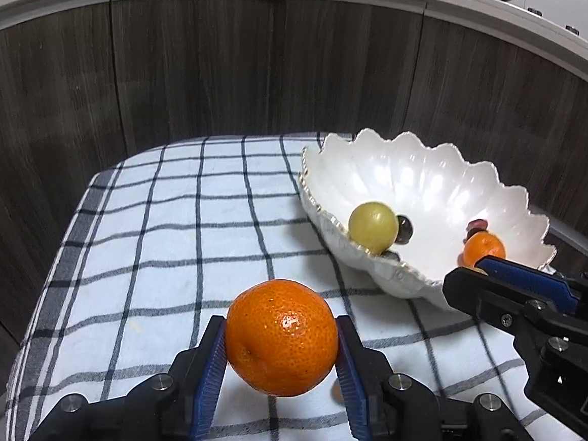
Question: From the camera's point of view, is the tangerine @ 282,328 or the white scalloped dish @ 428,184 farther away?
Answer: The white scalloped dish.

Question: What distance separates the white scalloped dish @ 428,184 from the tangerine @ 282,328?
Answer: 36.0 centimetres.

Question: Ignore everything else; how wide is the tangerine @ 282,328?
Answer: 3.9 centimetres.

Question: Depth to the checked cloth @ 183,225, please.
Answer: 31.3 centimetres.

